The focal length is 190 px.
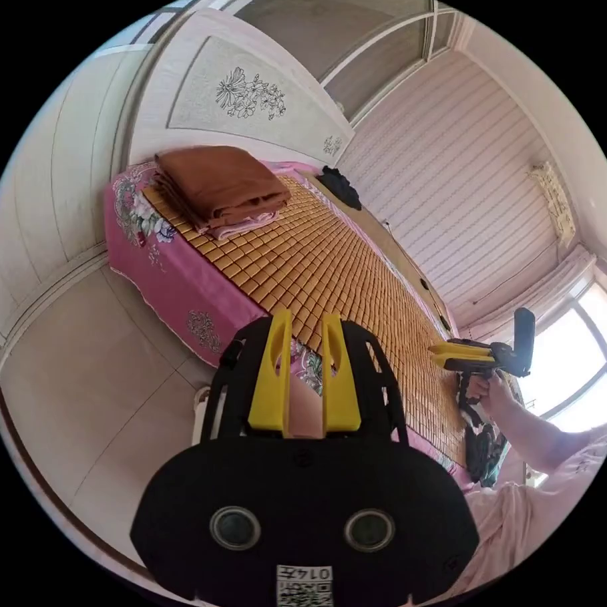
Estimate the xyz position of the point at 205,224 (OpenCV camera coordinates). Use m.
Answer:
(-0.209, -0.169, 0.351)

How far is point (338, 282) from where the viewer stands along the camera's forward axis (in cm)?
62.3

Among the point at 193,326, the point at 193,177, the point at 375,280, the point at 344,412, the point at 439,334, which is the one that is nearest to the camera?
the point at 344,412

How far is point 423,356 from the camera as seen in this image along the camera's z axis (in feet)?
2.616

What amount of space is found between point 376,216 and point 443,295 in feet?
4.717

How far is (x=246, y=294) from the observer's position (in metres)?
0.382

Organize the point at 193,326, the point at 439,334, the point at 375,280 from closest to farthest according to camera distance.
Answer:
the point at 193,326
the point at 375,280
the point at 439,334

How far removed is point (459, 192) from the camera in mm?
1488

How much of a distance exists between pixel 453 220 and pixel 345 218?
1636 millimetres

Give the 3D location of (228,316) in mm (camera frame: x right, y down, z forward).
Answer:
(-154, 25, 369)

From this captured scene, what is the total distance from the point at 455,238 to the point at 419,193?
0.715 m

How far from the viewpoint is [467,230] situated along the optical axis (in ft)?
5.434

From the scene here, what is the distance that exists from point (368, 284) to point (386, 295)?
151 millimetres

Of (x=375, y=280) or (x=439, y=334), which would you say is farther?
(x=439, y=334)

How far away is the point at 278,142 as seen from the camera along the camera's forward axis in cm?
90.3

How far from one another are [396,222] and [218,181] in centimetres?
225.4

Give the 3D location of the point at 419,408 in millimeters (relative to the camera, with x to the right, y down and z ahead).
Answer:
(415, 376, 534)

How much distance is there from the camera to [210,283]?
36.4 cm

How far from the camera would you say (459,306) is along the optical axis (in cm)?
214.7

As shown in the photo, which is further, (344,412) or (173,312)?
(173,312)

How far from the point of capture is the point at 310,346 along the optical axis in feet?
1.322

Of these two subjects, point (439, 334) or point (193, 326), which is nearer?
point (193, 326)

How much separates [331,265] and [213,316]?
17.47 inches
